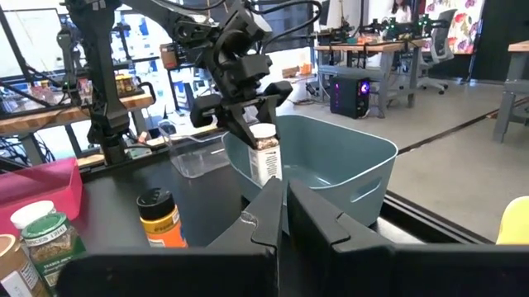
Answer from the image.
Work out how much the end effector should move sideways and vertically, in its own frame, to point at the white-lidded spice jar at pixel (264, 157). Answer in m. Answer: 0.008 m to the left, 0.115 m down.
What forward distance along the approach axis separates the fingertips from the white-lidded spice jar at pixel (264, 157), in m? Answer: Roughly 0.310 m.
